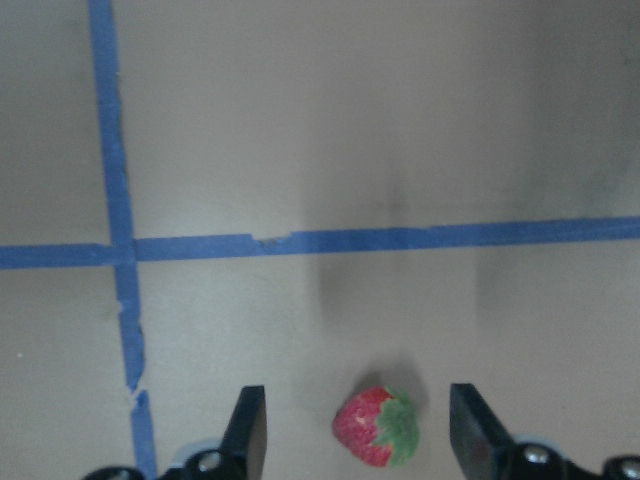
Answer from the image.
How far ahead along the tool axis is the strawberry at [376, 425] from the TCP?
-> 0.020 metres
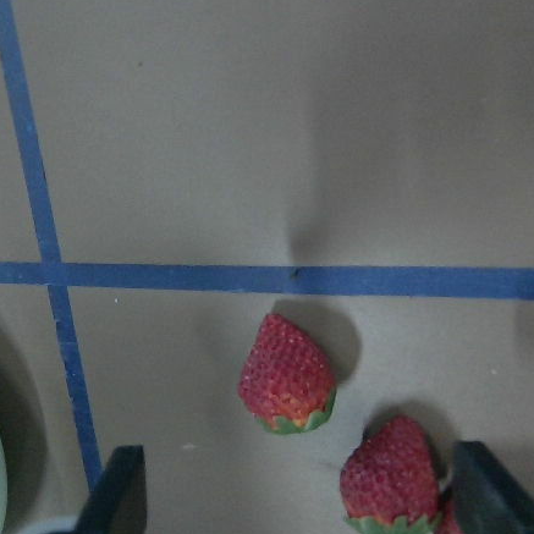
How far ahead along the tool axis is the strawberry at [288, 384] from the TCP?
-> 0.019 metres
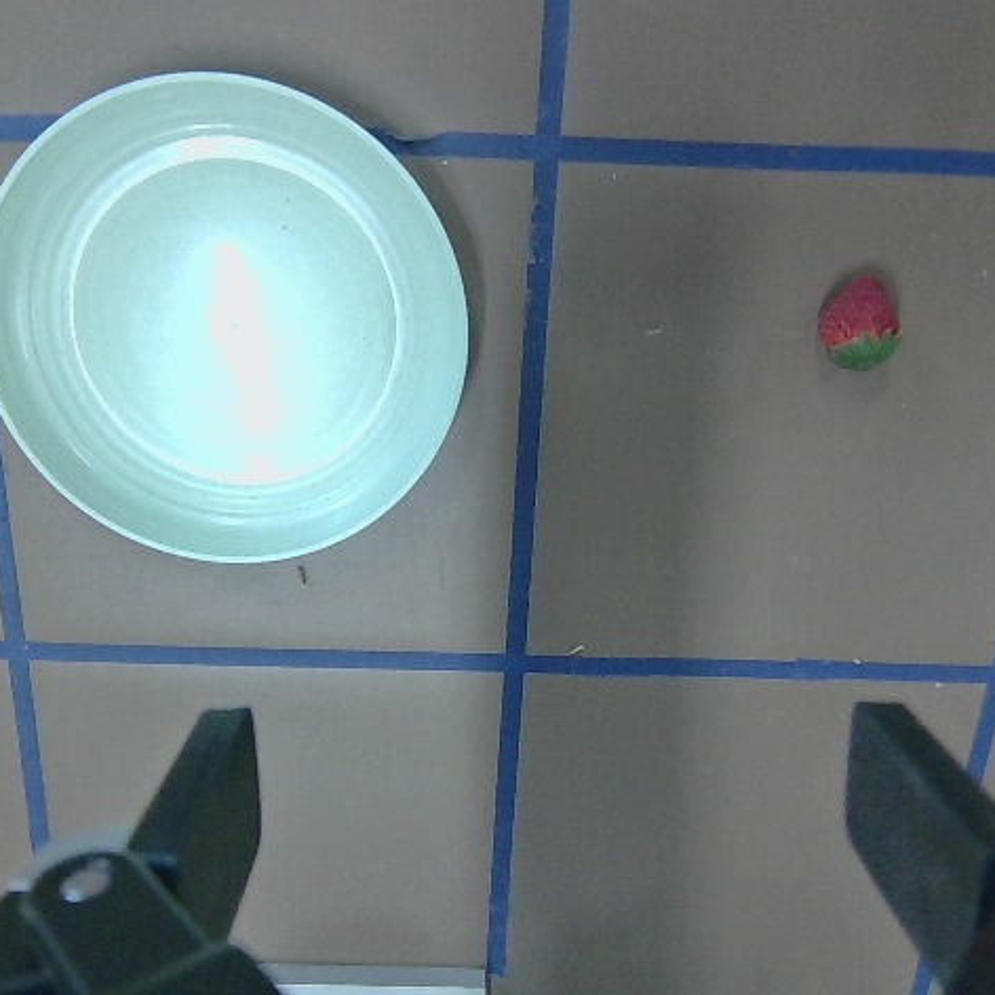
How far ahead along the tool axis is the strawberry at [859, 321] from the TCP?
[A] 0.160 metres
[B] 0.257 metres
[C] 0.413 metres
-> B
